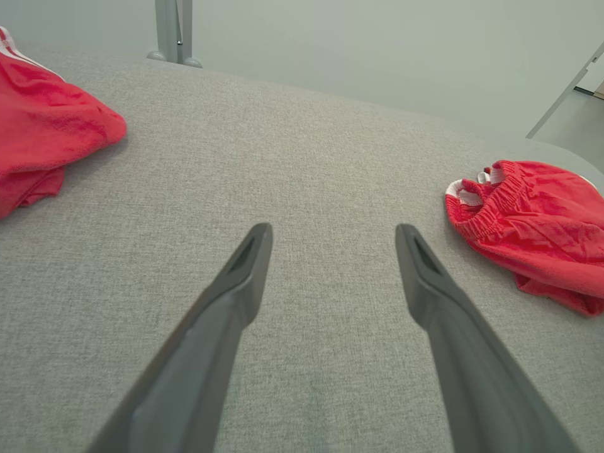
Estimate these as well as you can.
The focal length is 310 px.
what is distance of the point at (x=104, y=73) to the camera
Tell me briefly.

Roughly 30.3 cm.

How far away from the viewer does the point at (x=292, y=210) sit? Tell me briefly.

Its depth is about 23.0 cm.

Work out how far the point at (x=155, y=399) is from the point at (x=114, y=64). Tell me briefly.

The distance is about 37.6 cm.

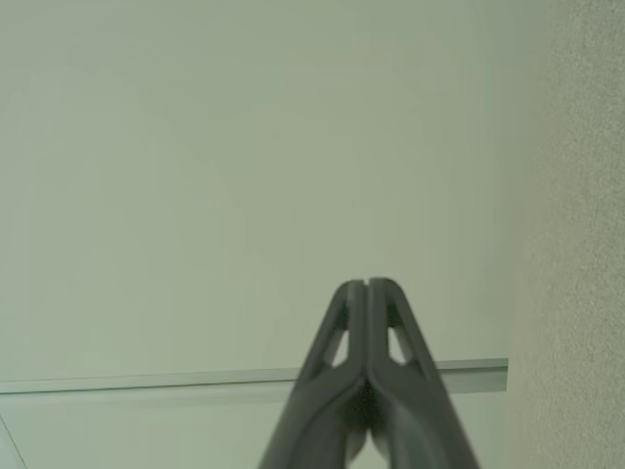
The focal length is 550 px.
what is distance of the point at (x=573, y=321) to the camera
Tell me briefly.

Roughly 28.8 cm.

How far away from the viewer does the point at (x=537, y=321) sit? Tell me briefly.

Its depth is about 34.6 cm.

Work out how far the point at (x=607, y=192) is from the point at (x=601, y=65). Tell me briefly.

The distance is about 6.0 cm.

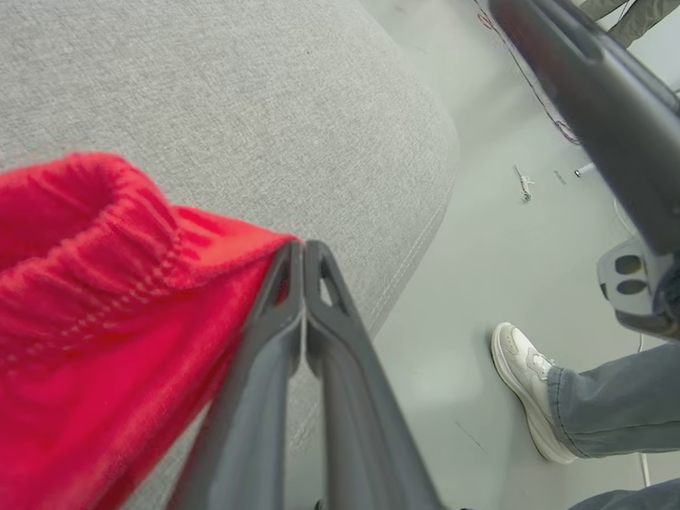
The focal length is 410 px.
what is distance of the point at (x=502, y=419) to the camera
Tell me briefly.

Roughly 75.4 cm.

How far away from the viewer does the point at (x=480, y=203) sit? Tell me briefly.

Its depth is about 108.8 cm.

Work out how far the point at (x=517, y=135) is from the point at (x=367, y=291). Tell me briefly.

The distance is about 151.8 cm.

